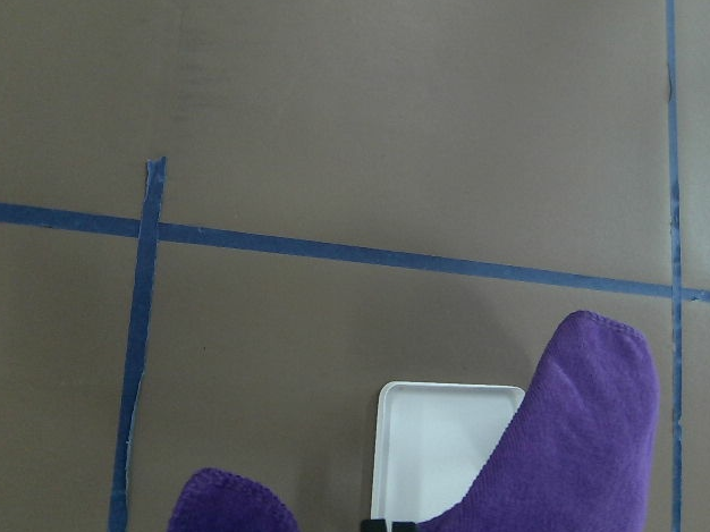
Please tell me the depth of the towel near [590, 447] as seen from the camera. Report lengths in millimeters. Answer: 253 mm or so.
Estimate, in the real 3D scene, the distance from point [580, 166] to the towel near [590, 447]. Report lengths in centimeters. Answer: ~23.1 cm
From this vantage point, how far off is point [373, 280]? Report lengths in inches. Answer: I'd estimate 13.1 in.
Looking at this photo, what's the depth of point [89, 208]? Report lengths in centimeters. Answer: Its depth is about 27.7 cm.
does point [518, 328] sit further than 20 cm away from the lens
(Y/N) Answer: Y
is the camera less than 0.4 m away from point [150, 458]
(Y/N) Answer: Y
